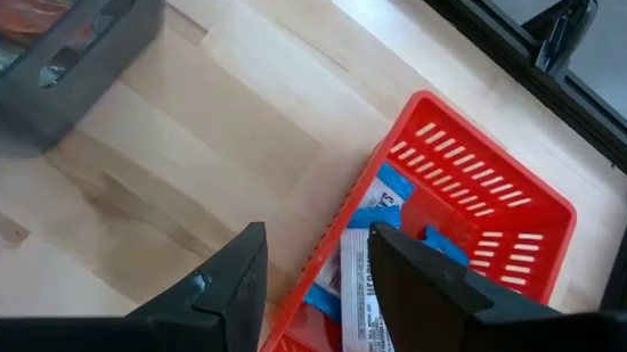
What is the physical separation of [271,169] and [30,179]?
12.4 centimetres

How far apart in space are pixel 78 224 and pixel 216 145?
8.2 cm

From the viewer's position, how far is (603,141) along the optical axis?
29.2 cm

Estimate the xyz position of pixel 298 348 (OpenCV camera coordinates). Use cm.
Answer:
(-0.8, 8.8, 19.0)

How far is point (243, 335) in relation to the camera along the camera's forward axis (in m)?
0.07

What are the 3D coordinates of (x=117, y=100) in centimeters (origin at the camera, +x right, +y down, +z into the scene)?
(-10.7, -4.1, 19.7)

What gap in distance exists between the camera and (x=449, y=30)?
10.91 inches

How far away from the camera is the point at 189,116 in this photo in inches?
8.17

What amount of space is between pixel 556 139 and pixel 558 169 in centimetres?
2.3

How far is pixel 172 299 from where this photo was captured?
0.06 m

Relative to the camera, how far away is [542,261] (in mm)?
204

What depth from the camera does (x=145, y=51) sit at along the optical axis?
0.21 metres

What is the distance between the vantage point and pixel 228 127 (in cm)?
21.4

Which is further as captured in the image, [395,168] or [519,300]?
[395,168]

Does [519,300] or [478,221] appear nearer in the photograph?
[519,300]

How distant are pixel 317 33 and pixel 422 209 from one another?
0.433ft

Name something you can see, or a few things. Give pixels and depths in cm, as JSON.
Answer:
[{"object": "red basket", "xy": [465, 204], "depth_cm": 24.0}]

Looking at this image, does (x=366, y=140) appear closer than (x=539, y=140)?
Yes
